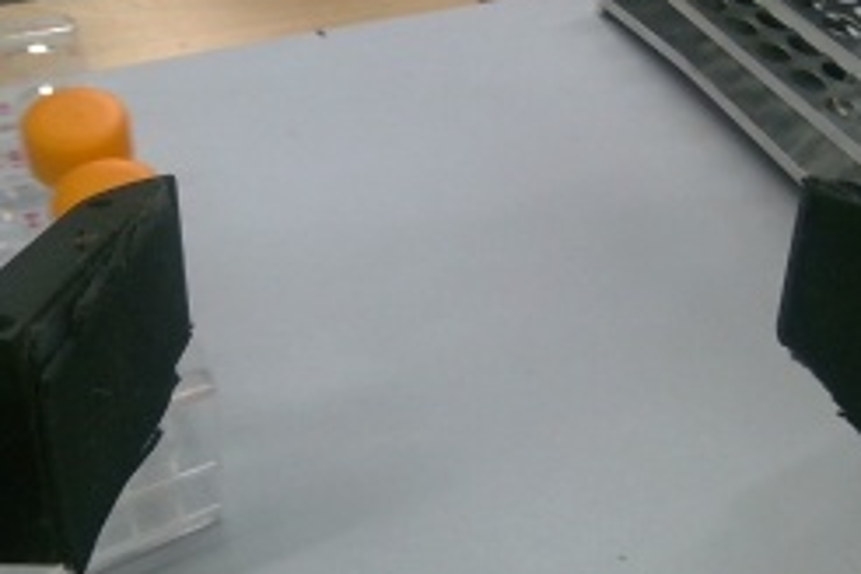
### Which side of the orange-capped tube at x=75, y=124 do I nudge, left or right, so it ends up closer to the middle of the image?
Left.

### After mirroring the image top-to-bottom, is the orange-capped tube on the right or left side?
Left.

